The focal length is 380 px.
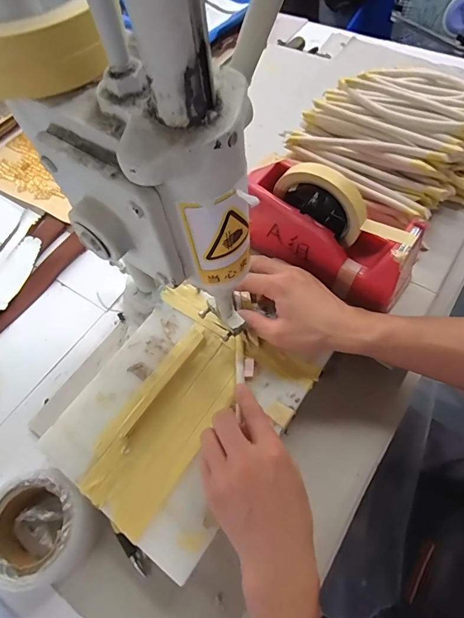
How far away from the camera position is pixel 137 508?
351 mm

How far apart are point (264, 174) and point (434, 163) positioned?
18.9 cm

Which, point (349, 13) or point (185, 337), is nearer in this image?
point (185, 337)

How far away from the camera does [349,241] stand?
401mm

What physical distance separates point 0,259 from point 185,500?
0.456 m

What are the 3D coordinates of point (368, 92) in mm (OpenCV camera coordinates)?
(168, -269, 470)

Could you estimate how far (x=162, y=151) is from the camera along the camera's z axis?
0.183 m

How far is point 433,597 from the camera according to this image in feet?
1.298

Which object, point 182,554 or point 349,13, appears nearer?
point 182,554

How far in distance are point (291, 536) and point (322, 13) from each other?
7.342ft

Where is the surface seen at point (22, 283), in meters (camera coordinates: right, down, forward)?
(-0.303, -0.037, 0.551)

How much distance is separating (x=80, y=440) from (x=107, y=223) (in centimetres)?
25.2

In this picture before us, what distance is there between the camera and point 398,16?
132.6cm

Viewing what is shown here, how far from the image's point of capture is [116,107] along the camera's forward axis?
0.202 metres

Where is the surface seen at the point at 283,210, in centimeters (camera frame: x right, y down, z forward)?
(5.4, -10.3, 40.0)

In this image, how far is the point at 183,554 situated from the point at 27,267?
1.451ft

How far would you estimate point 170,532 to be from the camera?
1.121 feet

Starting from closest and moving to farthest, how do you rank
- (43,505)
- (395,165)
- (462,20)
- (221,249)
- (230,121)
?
(230,121) < (221,249) < (43,505) < (395,165) < (462,20)

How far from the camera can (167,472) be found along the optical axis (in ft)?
1.197

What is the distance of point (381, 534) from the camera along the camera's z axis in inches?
19.06

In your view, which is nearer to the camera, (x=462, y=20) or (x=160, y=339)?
(x=160, y=339)

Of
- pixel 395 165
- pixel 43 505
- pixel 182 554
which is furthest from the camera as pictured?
pixel 395 165

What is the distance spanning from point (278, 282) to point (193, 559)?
0.262m
